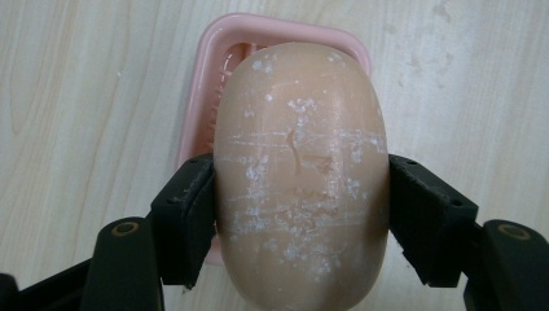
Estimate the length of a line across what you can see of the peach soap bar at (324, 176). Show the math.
Actual size ≈ 5.1 cm
Endpoints: (216, 176), (387, 176)
Size in the image = 387 - 216 = 171 px
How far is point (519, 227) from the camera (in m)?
0.066
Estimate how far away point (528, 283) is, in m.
0.051
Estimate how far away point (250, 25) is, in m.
0.139
